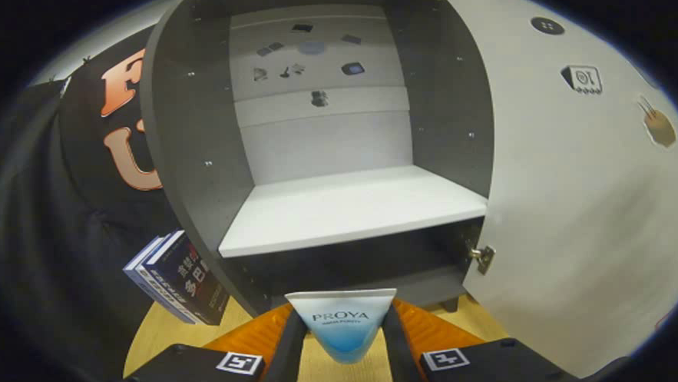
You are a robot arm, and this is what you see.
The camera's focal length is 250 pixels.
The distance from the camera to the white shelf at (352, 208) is 38.2 cm.
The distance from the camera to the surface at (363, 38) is 48.8 cm.
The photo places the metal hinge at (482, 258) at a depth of 35.0 cm.
